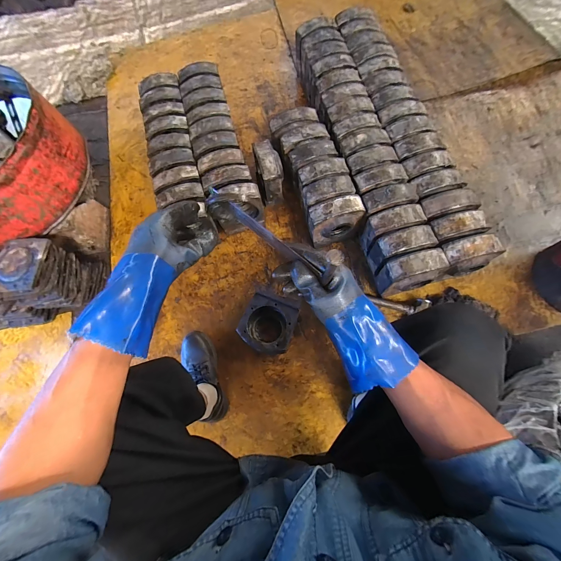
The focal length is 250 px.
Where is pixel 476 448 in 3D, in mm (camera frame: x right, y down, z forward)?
(223, 190, 288)

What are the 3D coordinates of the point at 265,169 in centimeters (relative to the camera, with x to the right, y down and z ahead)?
(-5.1, -36.8, 84.5)

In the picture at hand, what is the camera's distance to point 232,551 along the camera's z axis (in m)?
0.241

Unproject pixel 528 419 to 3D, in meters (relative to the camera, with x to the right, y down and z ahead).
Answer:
(0.583, 0.326, 0.598)

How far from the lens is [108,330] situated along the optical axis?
0.903 ft

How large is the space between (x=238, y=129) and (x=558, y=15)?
175.7cm

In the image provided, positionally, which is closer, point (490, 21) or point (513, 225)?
point (513, 225)

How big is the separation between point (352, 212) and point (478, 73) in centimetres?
110.3

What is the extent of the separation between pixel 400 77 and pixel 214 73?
70.8 centimetres

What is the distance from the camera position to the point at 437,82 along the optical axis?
1169mm

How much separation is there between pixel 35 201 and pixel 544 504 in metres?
1.164

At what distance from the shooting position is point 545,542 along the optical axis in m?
0.217

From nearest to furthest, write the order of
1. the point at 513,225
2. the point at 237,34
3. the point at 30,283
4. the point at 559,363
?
the point at 559,363 → the point at 30,283 → the point at 513,225 → the point at 237,34

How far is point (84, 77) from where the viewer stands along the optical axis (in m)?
1.233

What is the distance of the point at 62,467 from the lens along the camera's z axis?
0.834 ft

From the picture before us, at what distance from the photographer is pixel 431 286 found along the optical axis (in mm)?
866

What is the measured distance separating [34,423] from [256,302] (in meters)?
0.589

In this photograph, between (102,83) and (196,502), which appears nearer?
(196,502)

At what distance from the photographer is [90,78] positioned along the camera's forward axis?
1.241 meters

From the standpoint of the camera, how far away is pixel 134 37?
4.698 feet

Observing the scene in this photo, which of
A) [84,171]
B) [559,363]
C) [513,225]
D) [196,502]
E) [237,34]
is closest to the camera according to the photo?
[196,502]

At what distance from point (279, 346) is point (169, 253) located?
1.647 ft

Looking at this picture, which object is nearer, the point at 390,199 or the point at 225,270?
the point at 390,199
